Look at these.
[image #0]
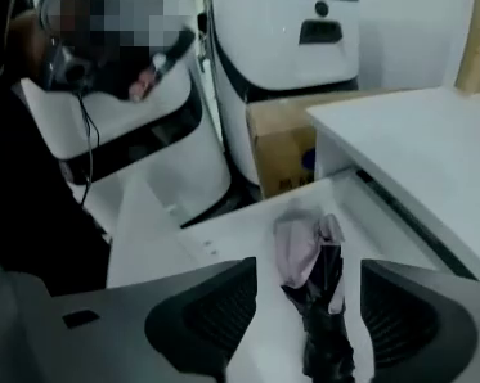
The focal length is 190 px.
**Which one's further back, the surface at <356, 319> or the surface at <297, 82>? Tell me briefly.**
The surface at <297, 82> sits farther back.

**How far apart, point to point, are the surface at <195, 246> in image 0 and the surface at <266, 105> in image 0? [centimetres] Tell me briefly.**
35.0 centimetres

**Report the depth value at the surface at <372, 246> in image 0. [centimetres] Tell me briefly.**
Its depth is about 27.1 centimetres.

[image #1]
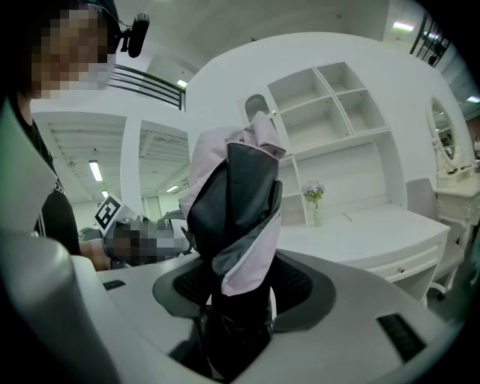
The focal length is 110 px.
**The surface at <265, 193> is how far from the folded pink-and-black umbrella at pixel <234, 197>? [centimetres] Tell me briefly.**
Just about 2.5 centimetres.

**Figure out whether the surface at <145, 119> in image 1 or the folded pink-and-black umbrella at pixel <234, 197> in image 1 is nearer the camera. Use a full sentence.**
The folded pink-and-black umbrella at pixel <234, 197> in image 1 is nearer.

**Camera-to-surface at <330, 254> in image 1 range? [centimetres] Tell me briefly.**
Approximately 36.0 centimetres.

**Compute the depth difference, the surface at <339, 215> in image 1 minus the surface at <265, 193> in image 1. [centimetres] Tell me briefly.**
By about 64.3 centimetres.

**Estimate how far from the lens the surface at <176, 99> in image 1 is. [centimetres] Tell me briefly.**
Somewhere near 181.3 centimetres.

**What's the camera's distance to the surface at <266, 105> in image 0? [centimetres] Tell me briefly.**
I'd say 44.6 centimetres.

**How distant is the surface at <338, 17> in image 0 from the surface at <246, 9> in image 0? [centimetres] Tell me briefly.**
My estimate is 30.9 centimetres.

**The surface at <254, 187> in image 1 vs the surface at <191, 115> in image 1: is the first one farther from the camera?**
nope

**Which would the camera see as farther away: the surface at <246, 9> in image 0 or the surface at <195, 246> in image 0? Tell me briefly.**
That's the surface at <246, 9> in image 0.

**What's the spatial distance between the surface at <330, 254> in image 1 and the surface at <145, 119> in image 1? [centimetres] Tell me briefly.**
Roughly 234.3 centimetres.

